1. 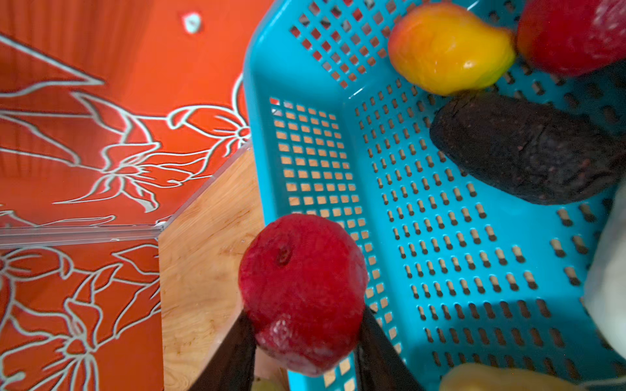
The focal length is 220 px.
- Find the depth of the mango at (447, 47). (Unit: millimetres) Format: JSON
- {"answer_mm": 140}
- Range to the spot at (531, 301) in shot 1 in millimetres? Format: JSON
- {"answer_mm": 138}
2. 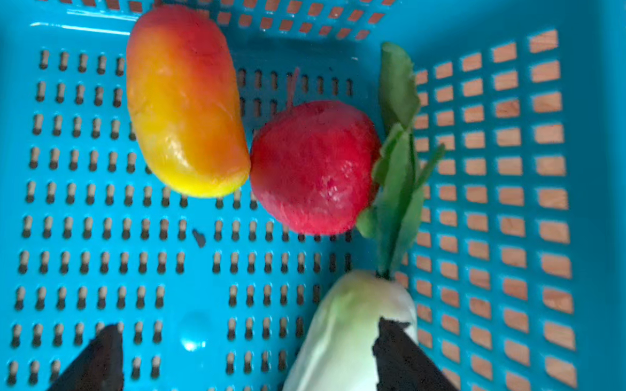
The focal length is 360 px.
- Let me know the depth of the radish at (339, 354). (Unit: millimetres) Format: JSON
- {"answer_mm": 160}
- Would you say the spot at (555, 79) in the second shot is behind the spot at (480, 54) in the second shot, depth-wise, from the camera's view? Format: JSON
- {"answer": false}
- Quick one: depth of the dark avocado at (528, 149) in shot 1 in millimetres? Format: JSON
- {"answer_mm": 112}
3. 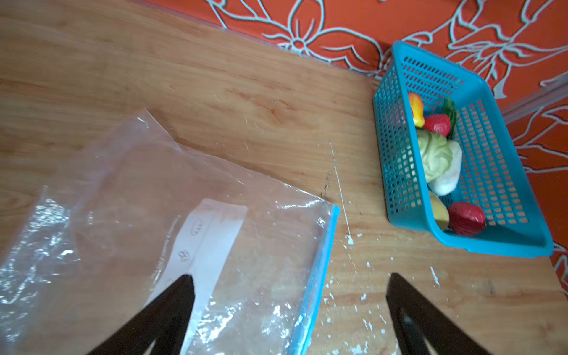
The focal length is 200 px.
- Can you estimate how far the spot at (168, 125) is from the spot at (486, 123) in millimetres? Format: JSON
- {"answer_mm": 616}
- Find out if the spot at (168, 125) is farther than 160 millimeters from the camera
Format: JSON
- {"answer": true}
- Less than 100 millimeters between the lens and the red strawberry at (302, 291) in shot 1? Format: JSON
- {"answer": true}
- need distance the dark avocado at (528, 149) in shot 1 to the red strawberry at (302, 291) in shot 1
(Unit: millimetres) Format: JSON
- {"answer_mm": 131}
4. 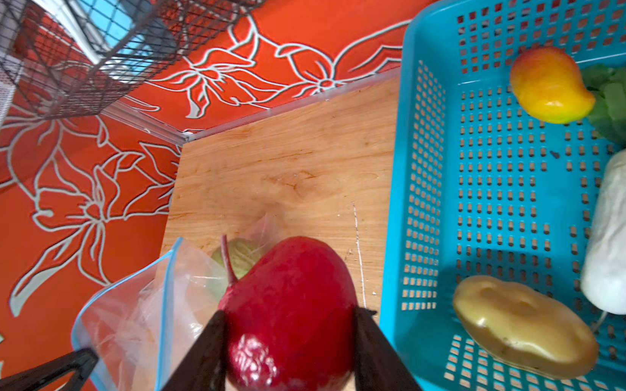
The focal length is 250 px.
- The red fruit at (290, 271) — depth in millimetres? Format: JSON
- {"answer_mm": 91}
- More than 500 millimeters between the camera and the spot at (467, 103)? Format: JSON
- {"answer": false}
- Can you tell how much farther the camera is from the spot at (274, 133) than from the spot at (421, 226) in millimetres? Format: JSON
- {"answer_mm": 237}
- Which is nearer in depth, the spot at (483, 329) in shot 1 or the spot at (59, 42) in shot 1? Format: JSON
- {"answer": "spot at (483, 329) in shot 1"}
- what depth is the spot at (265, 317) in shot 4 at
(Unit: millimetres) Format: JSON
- {"answer_mm": 80}
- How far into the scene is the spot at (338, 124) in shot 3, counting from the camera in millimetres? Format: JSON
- {"answer_mm": 408}
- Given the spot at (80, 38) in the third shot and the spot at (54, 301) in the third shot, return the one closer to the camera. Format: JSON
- {"answer": "spot at (54, 301) in the third shot"}
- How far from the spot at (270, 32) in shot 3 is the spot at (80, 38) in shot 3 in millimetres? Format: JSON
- {"answer_mm": 320}
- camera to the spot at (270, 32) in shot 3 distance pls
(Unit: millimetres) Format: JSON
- {"answer_mm": 433}
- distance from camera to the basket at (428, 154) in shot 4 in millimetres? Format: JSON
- {"answer_mm": 303}
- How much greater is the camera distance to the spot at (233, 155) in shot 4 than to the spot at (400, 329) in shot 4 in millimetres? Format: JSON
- {"answer_mm": 338}
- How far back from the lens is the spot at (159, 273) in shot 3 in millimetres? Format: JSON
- {"answer_mm": 236}
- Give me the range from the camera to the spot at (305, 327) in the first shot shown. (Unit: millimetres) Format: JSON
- {"answer_mm": 73}
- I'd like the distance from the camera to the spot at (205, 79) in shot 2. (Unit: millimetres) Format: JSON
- {"answer_mm": 136}
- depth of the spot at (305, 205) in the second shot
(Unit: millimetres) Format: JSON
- {"answer_mm": 152}
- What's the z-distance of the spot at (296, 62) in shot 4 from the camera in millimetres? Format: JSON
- {"answer_mm": 430}
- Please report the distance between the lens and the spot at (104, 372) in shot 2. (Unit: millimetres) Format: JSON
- {"answer_mm": 81}
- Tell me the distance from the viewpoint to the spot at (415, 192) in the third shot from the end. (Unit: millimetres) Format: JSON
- {"answer_mm": 157}
